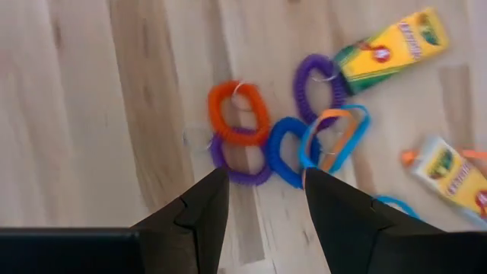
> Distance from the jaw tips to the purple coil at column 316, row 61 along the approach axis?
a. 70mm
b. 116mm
b.
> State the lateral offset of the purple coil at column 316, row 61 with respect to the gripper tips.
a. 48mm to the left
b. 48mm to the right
b.
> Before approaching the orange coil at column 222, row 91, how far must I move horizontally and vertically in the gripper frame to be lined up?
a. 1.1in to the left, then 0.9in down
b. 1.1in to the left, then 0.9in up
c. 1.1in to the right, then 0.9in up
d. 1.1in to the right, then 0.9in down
b.
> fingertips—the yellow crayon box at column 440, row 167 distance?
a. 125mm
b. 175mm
b.
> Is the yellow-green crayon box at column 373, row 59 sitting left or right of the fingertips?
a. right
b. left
a.
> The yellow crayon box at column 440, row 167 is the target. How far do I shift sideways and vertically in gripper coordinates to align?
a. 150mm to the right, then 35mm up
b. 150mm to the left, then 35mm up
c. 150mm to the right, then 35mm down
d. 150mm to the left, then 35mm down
c.
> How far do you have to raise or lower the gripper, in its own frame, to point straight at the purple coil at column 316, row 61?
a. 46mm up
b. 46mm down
a.
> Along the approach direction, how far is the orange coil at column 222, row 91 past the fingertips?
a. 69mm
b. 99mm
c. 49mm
b.
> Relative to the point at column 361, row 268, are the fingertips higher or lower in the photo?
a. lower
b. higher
b.
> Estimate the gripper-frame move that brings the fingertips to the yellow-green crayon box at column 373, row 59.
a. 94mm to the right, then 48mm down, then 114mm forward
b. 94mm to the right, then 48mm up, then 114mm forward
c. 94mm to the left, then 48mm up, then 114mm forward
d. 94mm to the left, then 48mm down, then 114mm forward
b.
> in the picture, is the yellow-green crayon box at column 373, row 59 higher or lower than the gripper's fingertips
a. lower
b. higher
b.
